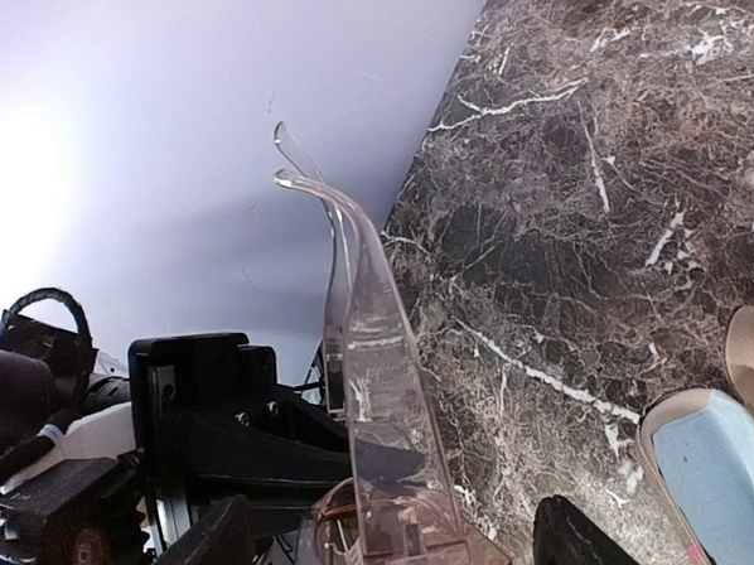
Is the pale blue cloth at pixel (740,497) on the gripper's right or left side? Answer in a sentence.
To line up with the pale blue cloth at pixel (740,497), the gripper must shift right.
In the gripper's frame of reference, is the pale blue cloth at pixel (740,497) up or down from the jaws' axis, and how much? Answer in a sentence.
For the arm to point straight at the pale blue cloth at pixel (740,497), its up/down shift in the end effector's frame is 1.7 inches down.
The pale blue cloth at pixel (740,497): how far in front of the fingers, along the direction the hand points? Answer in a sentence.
In the pointing direction, the distance still to close between the jaws and the pale blue cloth at pixel (740,497) is 0.8 inches.
